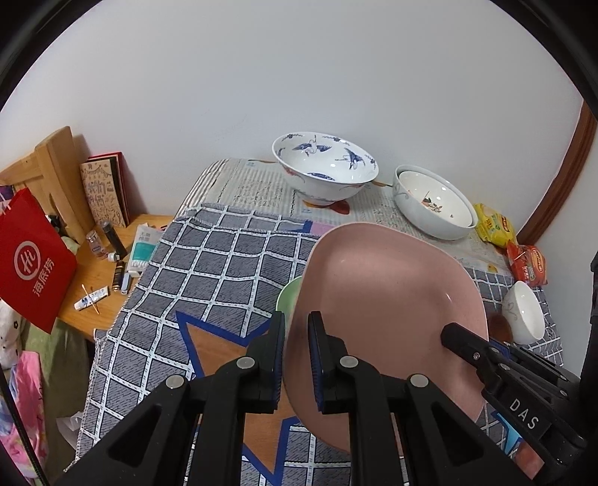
**Question:** dist the spot at pixel (170, 384) to the spot at pixel (441, 292)?
[A] 18.6 cm [B] 6.4 cm [C] 3.8 cm [D] 11.0 cm
**Answer:** A

**Question:** Check the photo: how much farther is the spot at pixel (118, 151) than the spot at pixel (170, 384)?
[A] 96.4 cm [B] 35.7 cm [C] 58.7 cm
**Answer:** B

**Question:** So which is further, the spot at pixel (441, 292) or the spot at pixel (464, 354)?
[A] the spot at pixel (441, 292) [B] the spot at pixel (464, 354)
**Answer:** A

**Question:** What is the depth value of the spot at pixel (401, 121)?
[A] 37.2 cm [B] 20.2 cm [C] 10.9 cm
**Answer:** A

**Question:** How far does the spot at pixel (357, 308) lie from the point of view of this shot?
[A] 14.7 cm [B] 9.8 cm
**Answer:** A

**Question:** What's the 3D distance the spot at pixel (357, 308) to the spot at pixel (118, 151)?
[A] 39.4 cm [B] 23.7 cm [C] 65.5 cm [D] 14.3 cm
**Answer:** C

**Question:** What's the depth of the spot at pixel (146, 252) in this frame?
[A] 166.5 cm [B] 329.5 cm [C] 84.2 cm [D] 42.6 cm
**Answer:** D

